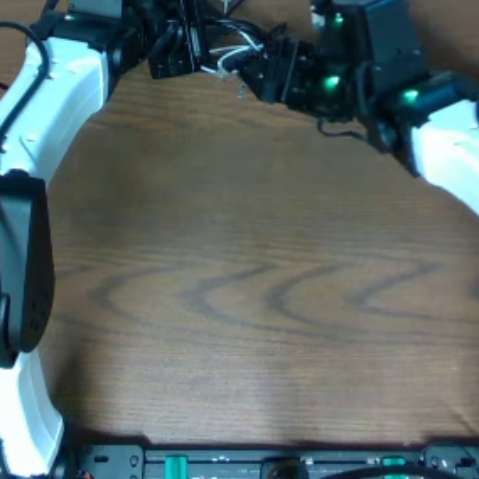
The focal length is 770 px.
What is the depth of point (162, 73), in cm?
82.5
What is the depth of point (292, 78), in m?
0.753
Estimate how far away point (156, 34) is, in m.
0.761
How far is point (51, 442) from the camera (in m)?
0.680
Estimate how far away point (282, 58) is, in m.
0.767
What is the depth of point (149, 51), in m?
0.767
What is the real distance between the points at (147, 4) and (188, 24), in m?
0.046
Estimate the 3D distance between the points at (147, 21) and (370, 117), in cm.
24.7
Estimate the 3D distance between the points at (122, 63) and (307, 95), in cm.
19.7
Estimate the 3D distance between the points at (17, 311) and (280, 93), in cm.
36.2
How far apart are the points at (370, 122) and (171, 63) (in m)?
0.251
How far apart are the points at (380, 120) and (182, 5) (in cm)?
25.5
